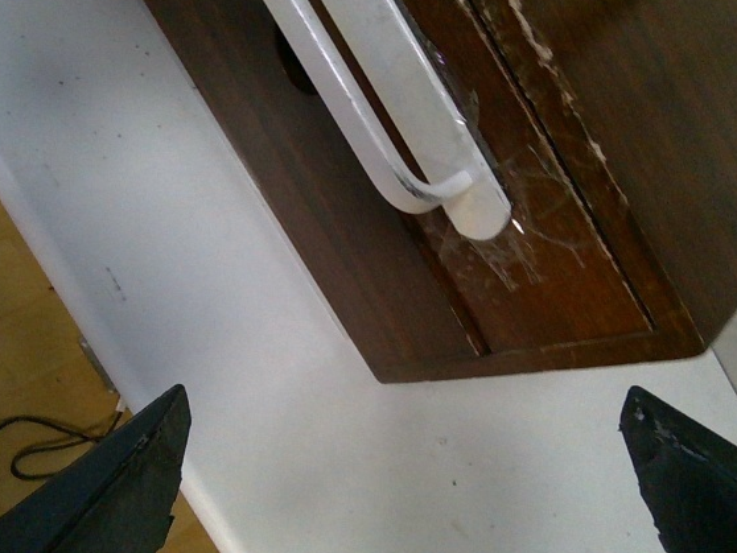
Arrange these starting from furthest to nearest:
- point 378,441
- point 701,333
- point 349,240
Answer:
point 378,441
point 349,240
point 701,333

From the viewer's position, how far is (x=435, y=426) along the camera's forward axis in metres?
0.372

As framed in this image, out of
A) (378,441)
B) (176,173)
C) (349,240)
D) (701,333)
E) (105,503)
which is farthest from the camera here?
(378,441)

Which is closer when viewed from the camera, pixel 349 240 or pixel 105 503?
pixel 105 503

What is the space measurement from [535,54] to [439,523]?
304 millimetres

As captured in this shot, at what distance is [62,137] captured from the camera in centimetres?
29.0

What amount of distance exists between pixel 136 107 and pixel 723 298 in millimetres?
315

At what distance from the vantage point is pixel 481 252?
0.718ft

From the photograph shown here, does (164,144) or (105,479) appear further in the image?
(164,144)

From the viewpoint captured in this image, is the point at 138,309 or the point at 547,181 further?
the point at 138,309

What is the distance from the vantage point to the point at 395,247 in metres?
0.257

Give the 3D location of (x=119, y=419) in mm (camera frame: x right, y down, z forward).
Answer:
(-468, 269, 967)

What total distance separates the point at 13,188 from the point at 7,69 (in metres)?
0.069

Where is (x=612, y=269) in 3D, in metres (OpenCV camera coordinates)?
(0.083, -0.002, 0.182)

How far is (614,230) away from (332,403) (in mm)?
215

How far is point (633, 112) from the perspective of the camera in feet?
0.602

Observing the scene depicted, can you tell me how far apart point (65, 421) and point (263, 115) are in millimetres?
882

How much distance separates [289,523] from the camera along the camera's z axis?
0.305 meters

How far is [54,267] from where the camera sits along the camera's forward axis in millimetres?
275

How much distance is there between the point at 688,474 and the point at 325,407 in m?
0.266

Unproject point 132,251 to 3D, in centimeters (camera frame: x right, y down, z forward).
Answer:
(-13.4, -1.4, 29.5)

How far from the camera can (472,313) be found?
245mm

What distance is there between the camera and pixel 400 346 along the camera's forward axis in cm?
30.1
